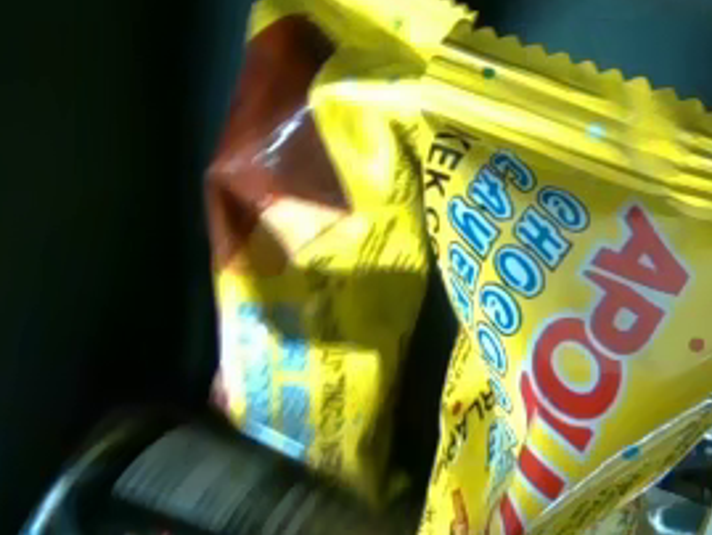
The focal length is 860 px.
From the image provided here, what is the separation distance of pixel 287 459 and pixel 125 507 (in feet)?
0.107

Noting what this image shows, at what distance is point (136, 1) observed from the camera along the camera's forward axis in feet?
0.563

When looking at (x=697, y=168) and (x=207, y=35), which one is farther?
(x=207, y=35)

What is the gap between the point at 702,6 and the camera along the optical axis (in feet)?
0.254

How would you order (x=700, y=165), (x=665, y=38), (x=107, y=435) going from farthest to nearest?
(x=107, y=435), (x=665, y=38), (x=700, y=165)

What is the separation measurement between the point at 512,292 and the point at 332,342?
3.19 inches

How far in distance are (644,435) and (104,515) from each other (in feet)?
0.388

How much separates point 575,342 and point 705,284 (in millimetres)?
15

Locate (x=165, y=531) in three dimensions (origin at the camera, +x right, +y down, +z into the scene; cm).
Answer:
(-3.6, 5.1, 16.8)

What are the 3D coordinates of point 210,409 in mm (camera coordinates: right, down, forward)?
(-32, 32, 197)

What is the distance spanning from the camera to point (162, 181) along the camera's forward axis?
196 millimetres

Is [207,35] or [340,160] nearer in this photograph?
[340,160]

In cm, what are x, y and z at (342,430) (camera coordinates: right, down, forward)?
(-0.2, 3.2, 17.0)

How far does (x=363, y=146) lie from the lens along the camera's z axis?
5.95 inches

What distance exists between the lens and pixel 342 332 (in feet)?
0.552

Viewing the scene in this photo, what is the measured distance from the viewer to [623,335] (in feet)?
0.285

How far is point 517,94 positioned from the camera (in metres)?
0.093

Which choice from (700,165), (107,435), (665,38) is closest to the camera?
(700,165)

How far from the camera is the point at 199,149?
0.644 feet

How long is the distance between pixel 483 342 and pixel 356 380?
79 millimetres

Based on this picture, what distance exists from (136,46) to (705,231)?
0.407ft

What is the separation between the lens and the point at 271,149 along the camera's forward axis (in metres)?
0.155
